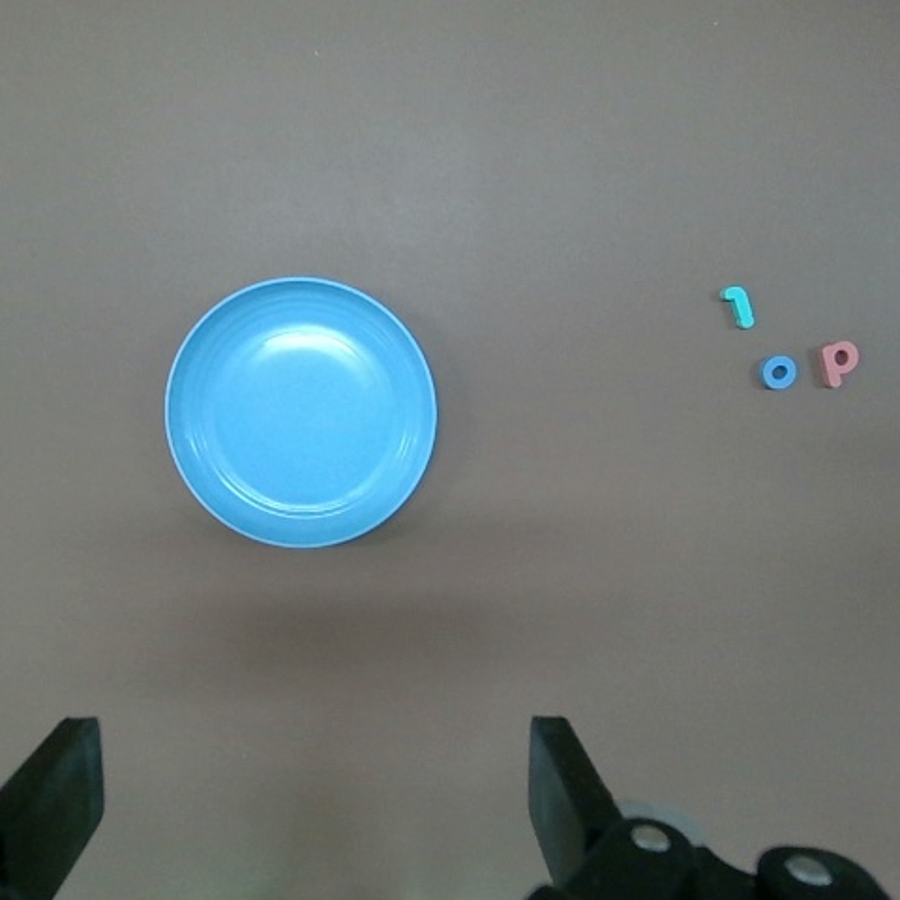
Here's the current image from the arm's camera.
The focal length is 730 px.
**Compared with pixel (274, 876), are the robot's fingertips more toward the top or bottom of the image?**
top

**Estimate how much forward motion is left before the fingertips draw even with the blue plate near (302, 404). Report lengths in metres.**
0.389 m

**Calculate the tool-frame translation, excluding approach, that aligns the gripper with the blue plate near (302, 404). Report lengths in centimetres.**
3.6 cm left; 6.9 cm up

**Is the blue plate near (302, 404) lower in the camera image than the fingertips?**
no

